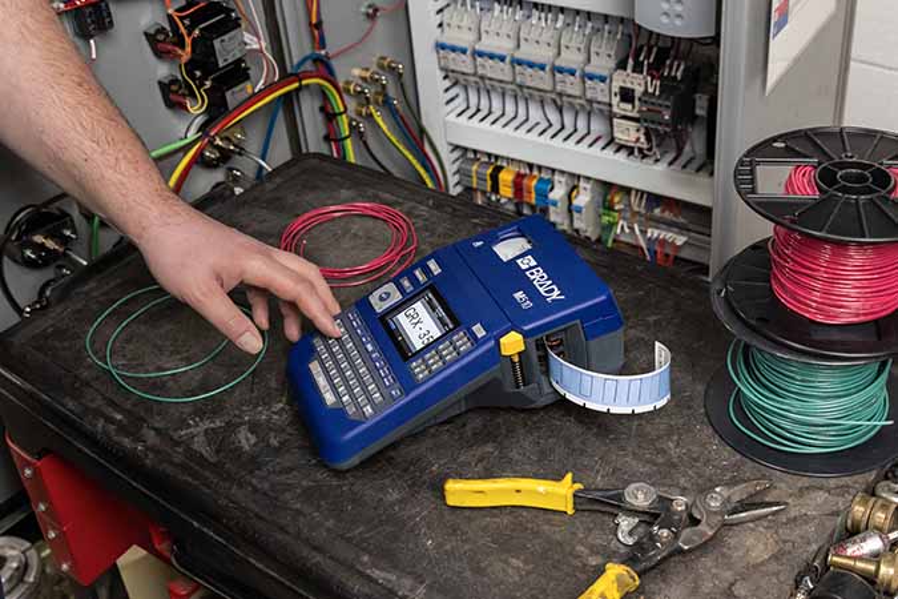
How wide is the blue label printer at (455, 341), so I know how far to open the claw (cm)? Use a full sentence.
The blue label printer at (455, 341) has a width of 12.4 centimeters.
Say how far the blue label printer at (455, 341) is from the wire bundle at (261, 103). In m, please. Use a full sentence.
Measured point to point, the blue label printer at (455, 341) and the wire bundle at (261, 103) are 0.501 meters apart.
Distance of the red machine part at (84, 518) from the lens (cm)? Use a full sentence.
The estimated depth of the red machine part at (84, 518) from the camera is 146.2 centimeters.
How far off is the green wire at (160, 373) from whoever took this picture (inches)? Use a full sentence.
The camera sees the green wire at (160, 373) at a depth of 54.3 inches.
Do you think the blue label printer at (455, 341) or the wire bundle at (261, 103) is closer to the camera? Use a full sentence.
The blue label printer at (455, 341) and the wire bundle at (261, 103) differ in depth, and the closer of them is the blue label printer.
